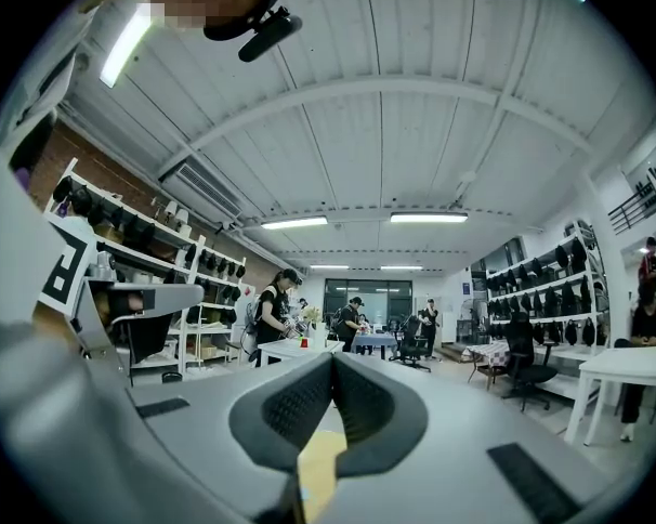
Depth reading at point (389,247) in feet?
In camera coordinates, point (389,247) has a depth of 14.2 ft.
Distance of point (253,263) from the lens in feet?
The camera is separated from point (253,263) by 14.1 ft.
what's the gap in depth from point (464,149) to point (430,208)
Use feet.
The range offset of point (430,208) beyond point (464,149) is 3.8 ft.
depth from camera for point (377,179)
Use feet.
From the lens, point (377,179) is about 7.2 ft away.
How far away does point (402,289) sit from the point where this was shot in feet?
Point (402,289) appears at a camera distance of 15.3 ft.
I need to know: is point (358,162) over 20 ft from the camera? Return a boolean.
False
